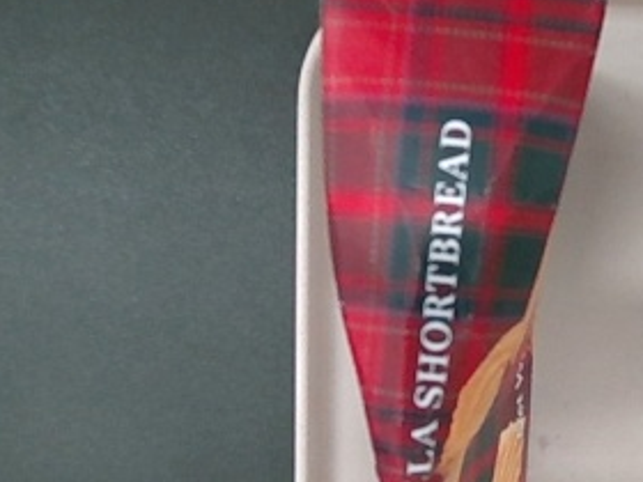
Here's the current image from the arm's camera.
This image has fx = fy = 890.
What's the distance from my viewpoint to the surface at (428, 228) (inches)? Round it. 5 inches.
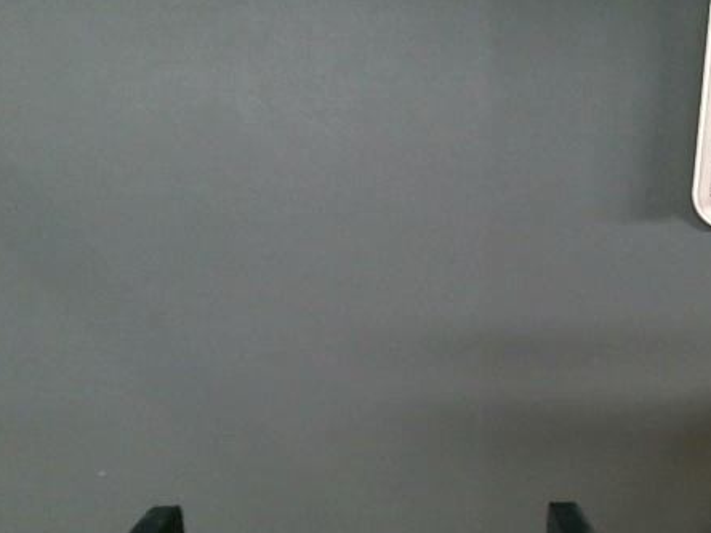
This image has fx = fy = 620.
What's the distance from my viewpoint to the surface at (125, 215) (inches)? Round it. 23 inches.
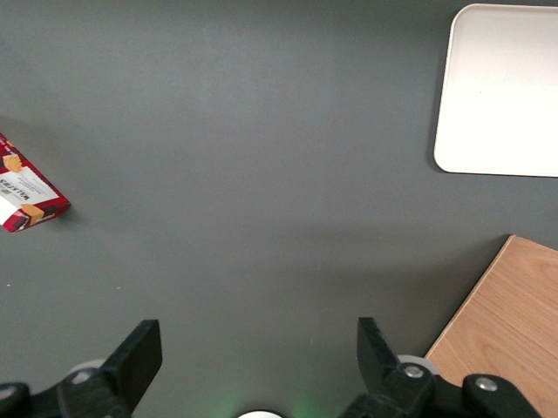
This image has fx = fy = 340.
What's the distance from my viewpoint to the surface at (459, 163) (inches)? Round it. 23 inches.
